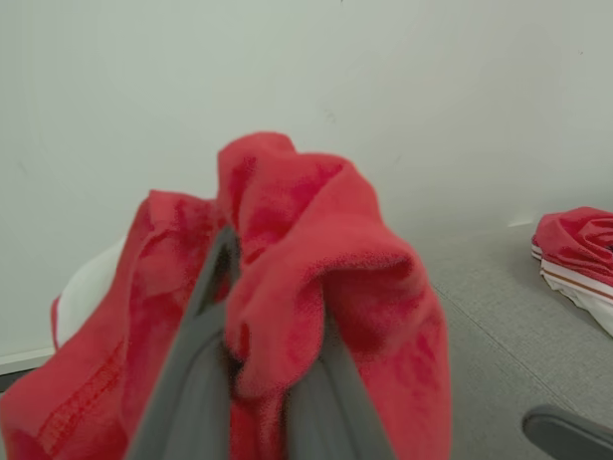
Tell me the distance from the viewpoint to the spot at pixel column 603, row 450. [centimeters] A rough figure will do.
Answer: Roughly 13 centimeters from the viewpoint.
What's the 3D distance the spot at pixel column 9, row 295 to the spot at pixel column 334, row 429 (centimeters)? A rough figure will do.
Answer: That's roughly 70 centimeters.
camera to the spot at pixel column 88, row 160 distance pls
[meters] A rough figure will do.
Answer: It's roughly 0.59 meters from the lens.
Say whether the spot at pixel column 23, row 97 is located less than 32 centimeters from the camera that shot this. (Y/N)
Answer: N
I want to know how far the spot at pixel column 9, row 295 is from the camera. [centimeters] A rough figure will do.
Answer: 63 centimeters from the camera.
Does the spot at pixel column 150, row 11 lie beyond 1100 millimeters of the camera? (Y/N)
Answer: N
